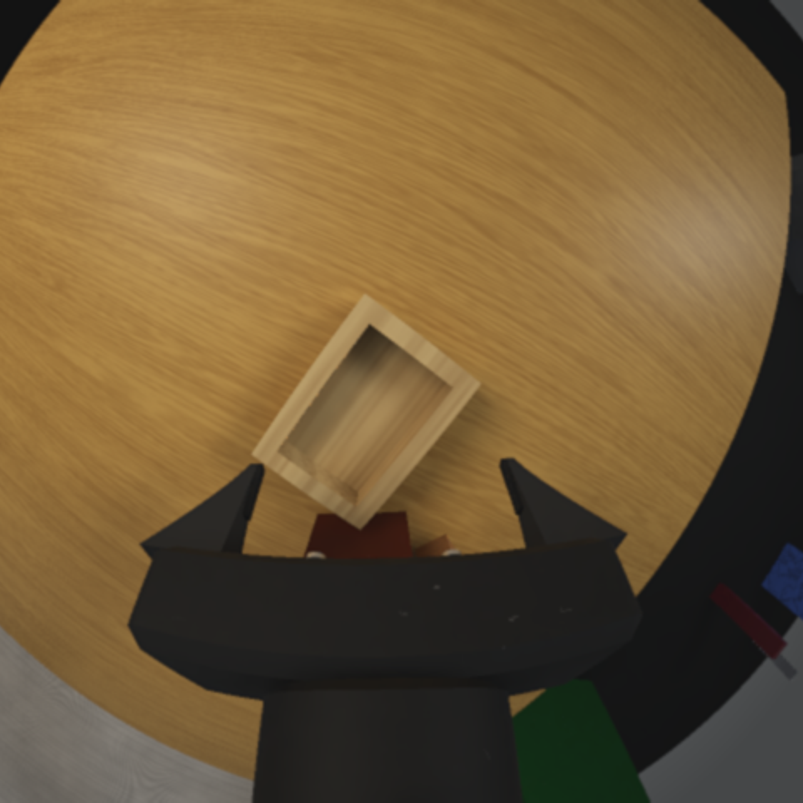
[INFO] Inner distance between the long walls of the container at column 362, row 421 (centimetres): 4.5 cm
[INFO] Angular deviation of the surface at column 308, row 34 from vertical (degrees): 90 degrees
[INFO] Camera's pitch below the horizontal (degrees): 78 degrees
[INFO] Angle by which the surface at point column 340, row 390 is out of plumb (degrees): 90 degrees
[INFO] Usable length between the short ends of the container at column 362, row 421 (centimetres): 7.0 cm
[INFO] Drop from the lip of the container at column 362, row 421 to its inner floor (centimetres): 1.6 cm
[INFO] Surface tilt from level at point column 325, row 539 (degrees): 90 degrees
